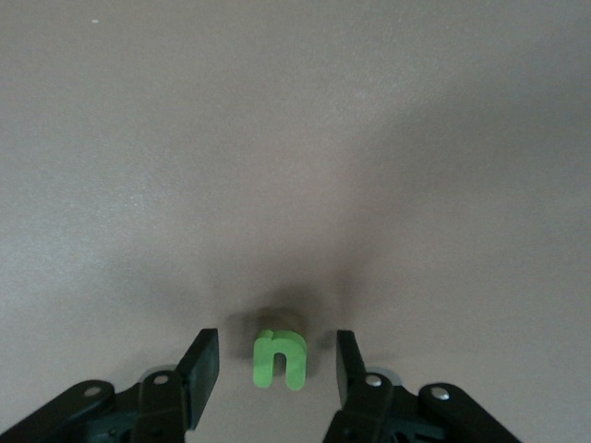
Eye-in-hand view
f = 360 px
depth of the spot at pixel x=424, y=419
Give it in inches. 4.0 in
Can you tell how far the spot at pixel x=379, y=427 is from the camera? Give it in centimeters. 8.6 cm
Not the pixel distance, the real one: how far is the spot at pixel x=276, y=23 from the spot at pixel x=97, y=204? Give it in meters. 0.108 m
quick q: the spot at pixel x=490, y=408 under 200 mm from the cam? yes
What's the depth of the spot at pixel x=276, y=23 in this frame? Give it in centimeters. 14.2 cm
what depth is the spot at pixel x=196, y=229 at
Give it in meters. 0.155 m
